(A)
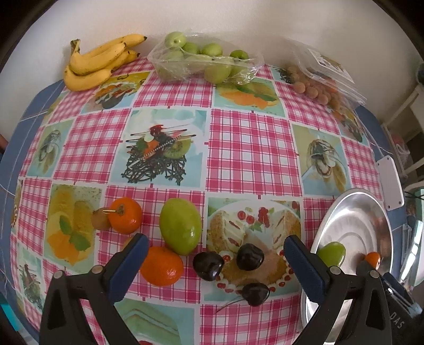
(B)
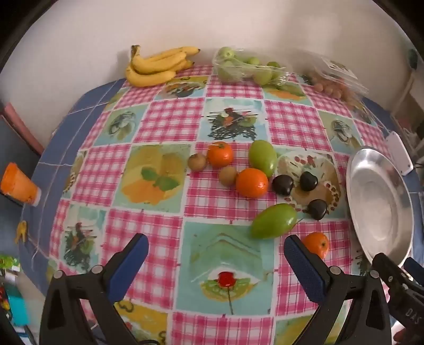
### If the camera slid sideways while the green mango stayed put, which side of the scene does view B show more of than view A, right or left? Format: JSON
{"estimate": "left"}

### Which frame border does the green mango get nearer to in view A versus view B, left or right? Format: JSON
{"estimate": "left"}

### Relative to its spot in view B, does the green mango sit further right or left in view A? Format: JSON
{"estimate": "left"}

